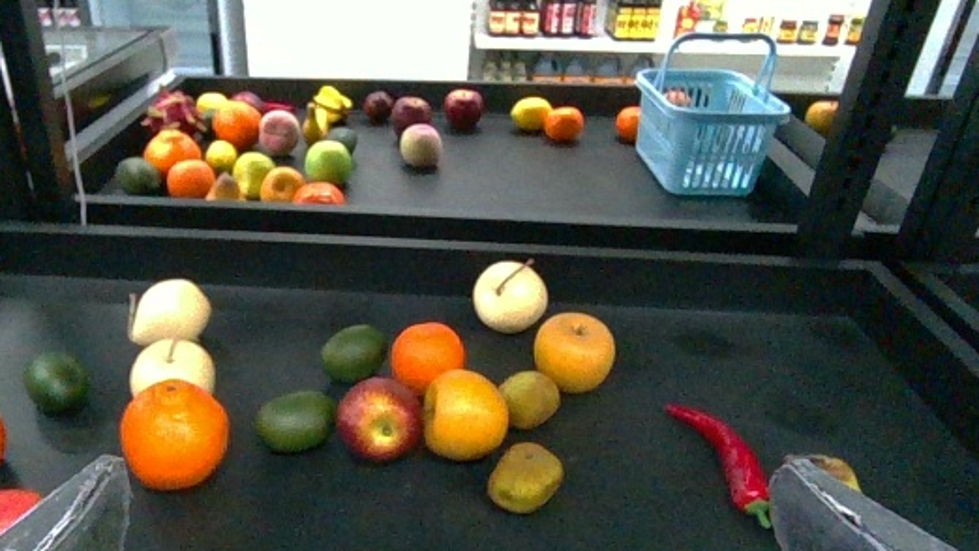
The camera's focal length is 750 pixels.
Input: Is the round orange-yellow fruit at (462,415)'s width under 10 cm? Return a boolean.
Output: True
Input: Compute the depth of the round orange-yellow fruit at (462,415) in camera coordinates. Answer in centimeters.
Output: 68.7
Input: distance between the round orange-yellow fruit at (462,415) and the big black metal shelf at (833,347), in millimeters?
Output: 515
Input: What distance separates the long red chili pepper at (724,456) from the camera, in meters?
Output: 0.703
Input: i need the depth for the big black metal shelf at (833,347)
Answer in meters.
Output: 0.891
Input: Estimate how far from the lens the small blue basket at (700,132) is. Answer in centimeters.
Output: 130.7
